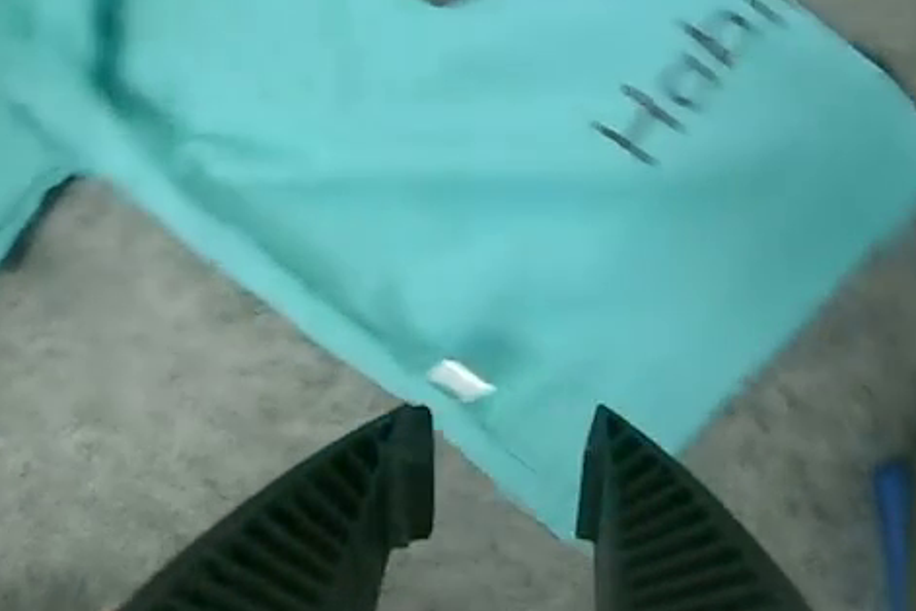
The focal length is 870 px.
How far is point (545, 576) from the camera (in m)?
0.269
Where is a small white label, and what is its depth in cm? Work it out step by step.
Location: (450, 376)
Opposite edges: (435, 365), (482, 396)
Span in pixels = √((482 - 435)² + (396 - 365)²) = 56 px
True span ≈ 1.6 cm
Distance from the camera = focal length × true span / span in pixels = 870 × 1.6 / 56 = 24.9 cm
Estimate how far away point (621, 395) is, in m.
0.257
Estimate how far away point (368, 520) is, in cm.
10.9
